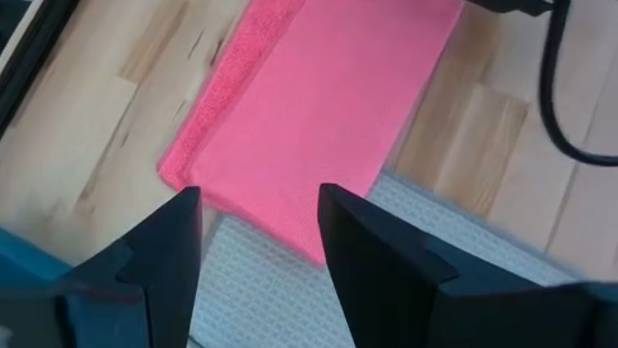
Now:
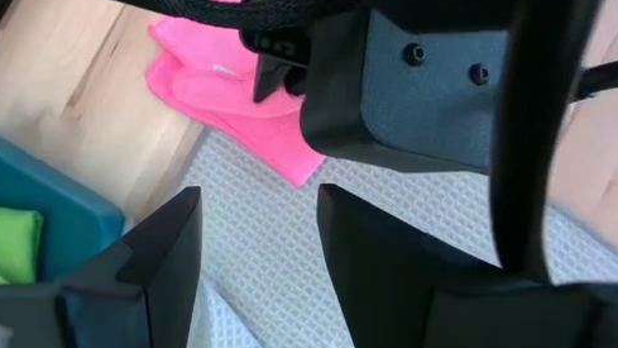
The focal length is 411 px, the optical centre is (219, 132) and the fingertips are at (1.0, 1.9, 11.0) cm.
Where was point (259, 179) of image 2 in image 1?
[275, 262]
